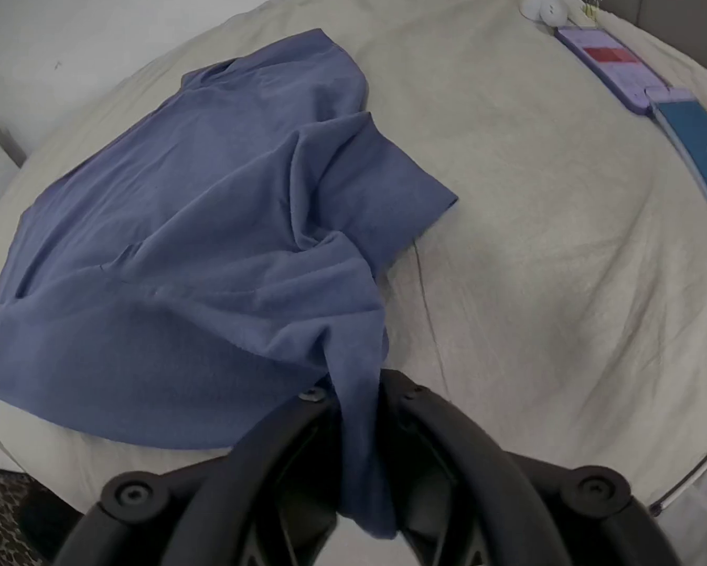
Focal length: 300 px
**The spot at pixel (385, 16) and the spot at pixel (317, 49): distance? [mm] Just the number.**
125

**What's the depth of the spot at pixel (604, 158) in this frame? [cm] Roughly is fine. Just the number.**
13

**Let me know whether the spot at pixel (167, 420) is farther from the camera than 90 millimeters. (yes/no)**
Yes.

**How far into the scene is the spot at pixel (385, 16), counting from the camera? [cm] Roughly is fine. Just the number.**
27

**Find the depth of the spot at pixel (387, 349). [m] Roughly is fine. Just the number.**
0.12

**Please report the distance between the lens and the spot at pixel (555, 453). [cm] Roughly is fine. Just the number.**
9

